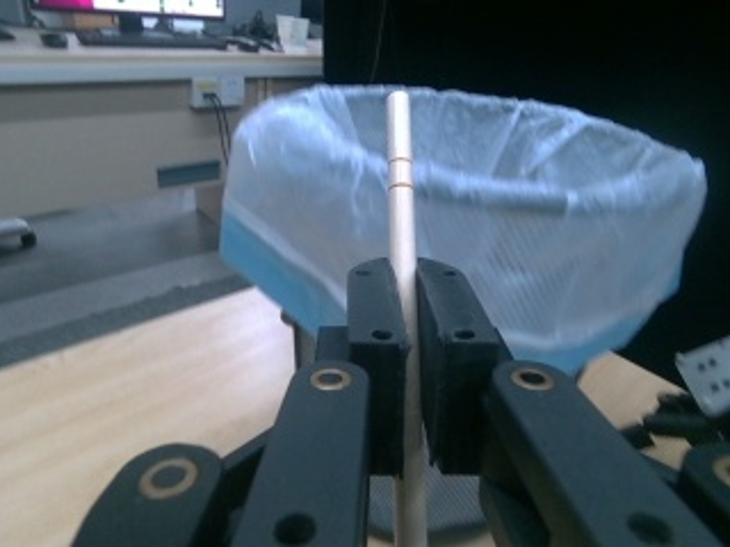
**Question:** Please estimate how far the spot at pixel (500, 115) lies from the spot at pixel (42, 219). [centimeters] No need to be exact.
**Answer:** around 212 cm

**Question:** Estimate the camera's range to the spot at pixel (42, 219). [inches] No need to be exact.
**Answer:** around 77 in

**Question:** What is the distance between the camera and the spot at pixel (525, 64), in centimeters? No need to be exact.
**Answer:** around 122 cm

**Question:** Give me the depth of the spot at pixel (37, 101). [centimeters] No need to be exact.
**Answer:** around 122 cm

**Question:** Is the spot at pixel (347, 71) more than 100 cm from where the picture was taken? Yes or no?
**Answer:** yes

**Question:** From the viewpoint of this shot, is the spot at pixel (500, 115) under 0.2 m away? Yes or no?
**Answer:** no

